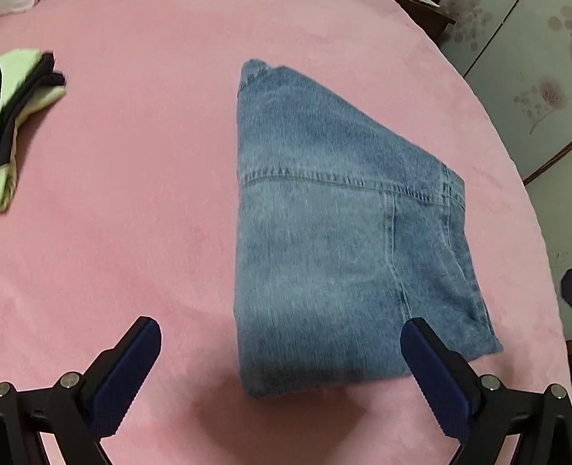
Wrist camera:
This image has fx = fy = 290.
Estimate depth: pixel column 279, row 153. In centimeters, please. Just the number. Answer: 27.1
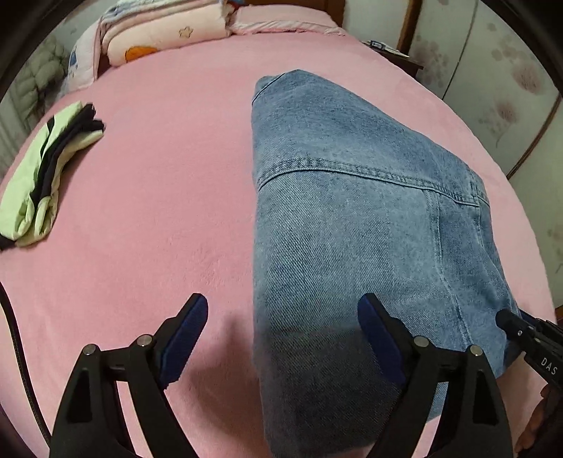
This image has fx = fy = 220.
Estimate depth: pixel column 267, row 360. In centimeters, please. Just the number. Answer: 10.1
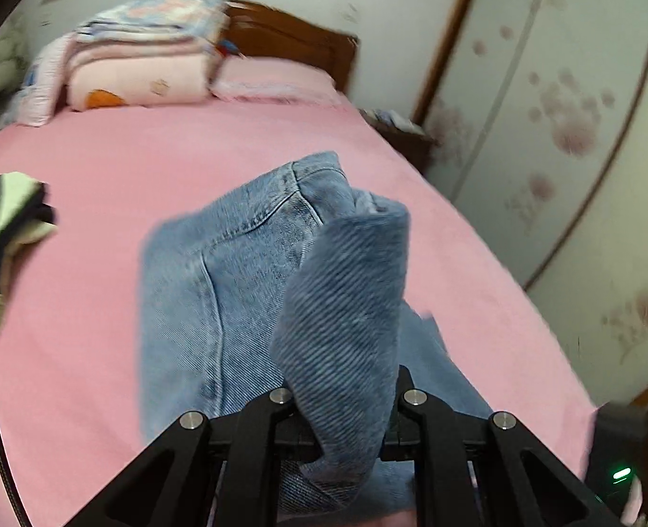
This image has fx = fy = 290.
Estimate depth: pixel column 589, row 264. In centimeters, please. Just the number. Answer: 73.9
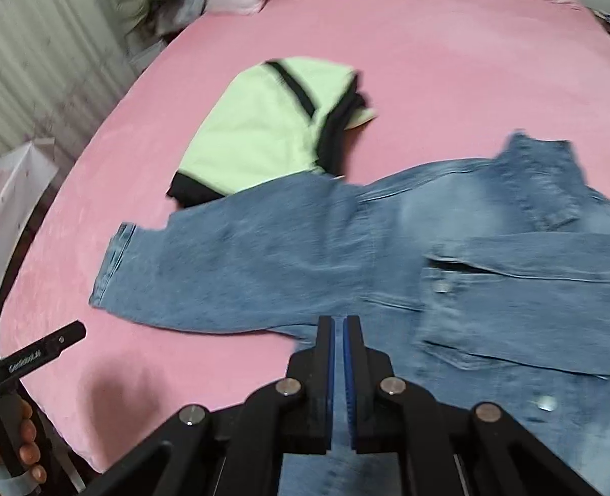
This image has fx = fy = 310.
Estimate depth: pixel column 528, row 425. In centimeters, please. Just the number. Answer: 22.1
